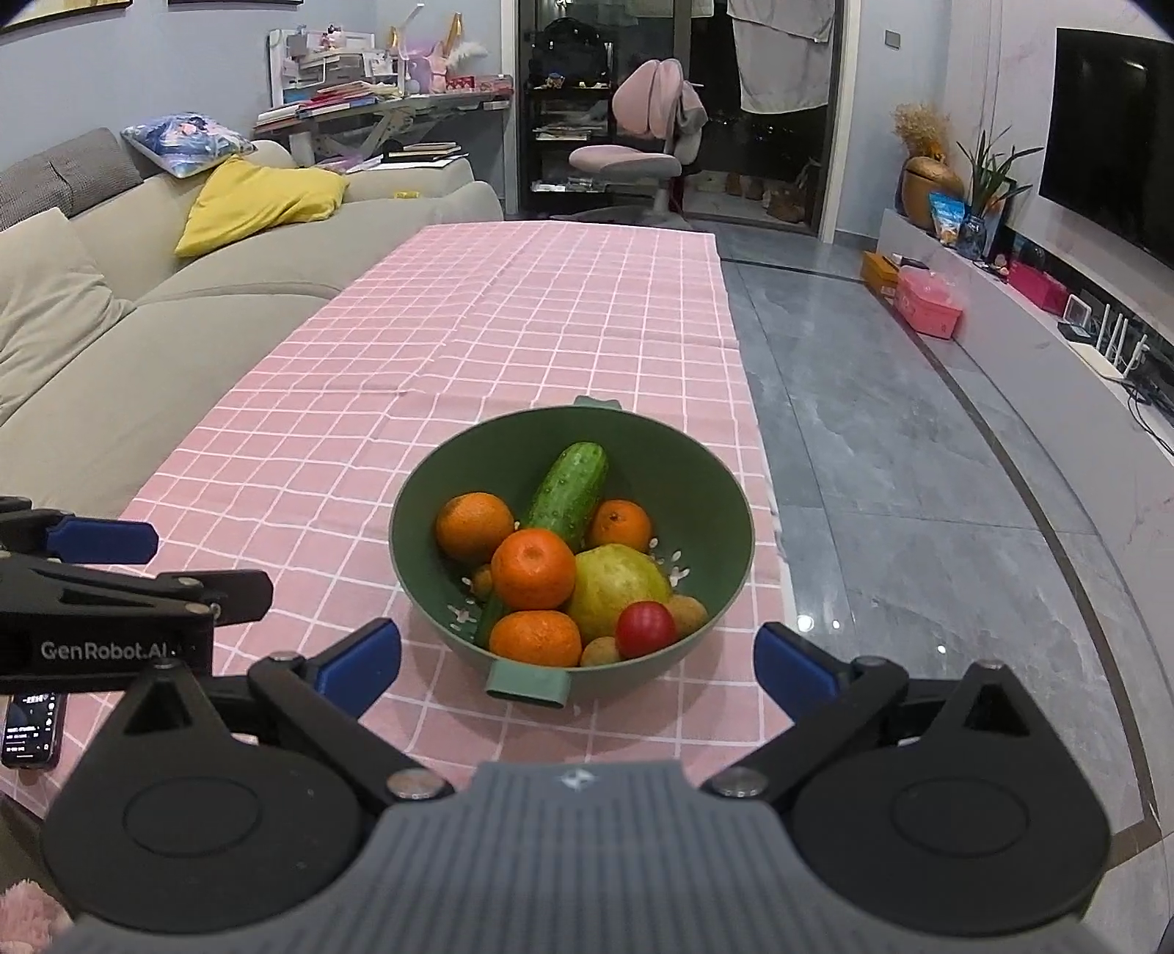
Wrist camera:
1. Looking at the picture, what's the actual width of the small red fruit at (646,627), in cm?
~2.7 centimeters
2. Which is more close to camera, the yellow cushion at (242,200) or the cucumber at (569,494)?
the cucumber
3. What distance separates the green colander at (695,501) from the camera, in cm?
~33.4 centimeters
4. Give me the range from the camera to the small red fruit at (646,627). (in cm)
~23.8 centimeters
